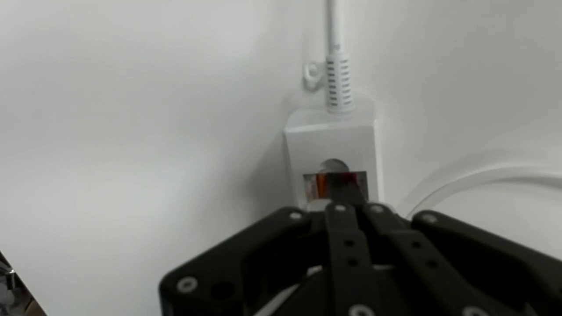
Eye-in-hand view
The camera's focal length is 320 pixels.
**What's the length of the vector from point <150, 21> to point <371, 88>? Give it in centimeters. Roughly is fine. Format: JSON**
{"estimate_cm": 15}

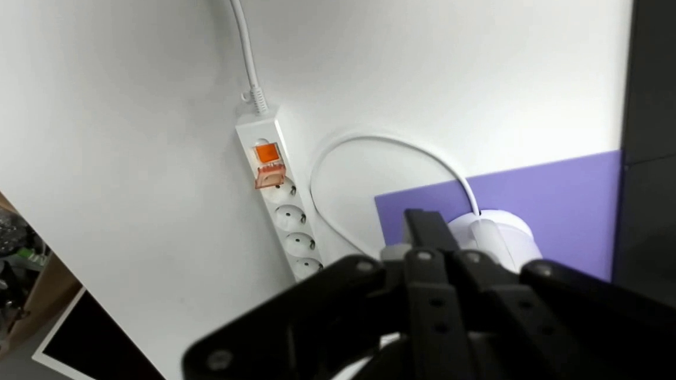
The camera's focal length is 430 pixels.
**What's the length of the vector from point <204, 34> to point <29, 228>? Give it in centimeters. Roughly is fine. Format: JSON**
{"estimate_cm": 93}

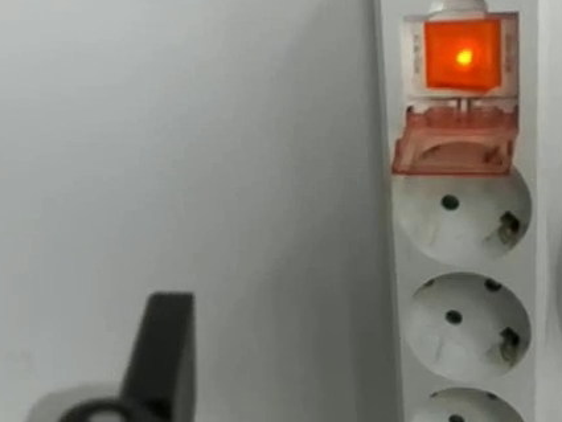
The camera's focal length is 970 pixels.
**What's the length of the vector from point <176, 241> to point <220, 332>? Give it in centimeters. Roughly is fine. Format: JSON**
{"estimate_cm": 4}

